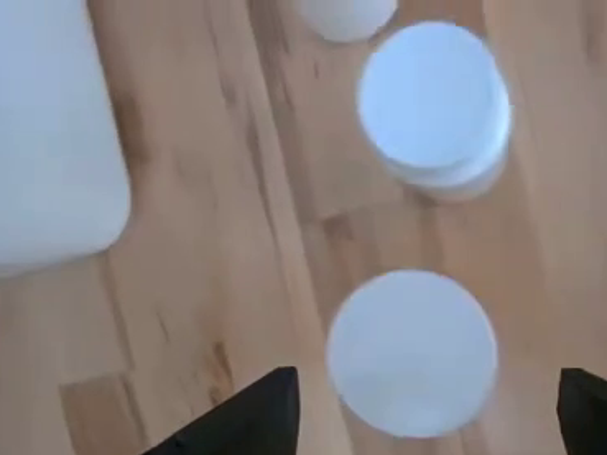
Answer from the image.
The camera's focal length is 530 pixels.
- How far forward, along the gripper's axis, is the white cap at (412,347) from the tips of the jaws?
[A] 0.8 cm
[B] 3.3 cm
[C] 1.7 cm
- [B]
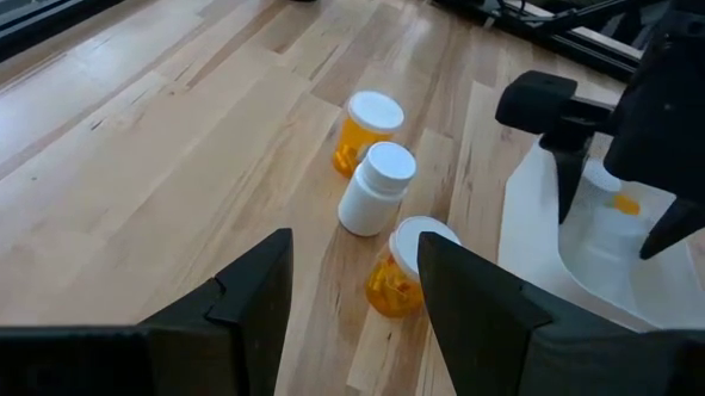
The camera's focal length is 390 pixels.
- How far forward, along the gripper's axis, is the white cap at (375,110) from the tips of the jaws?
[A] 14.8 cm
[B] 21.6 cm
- [B]
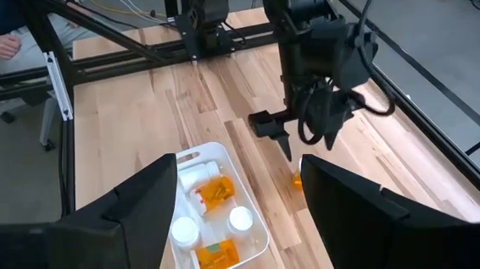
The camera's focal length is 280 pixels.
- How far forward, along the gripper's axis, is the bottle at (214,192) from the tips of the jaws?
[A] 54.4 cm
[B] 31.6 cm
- [B]
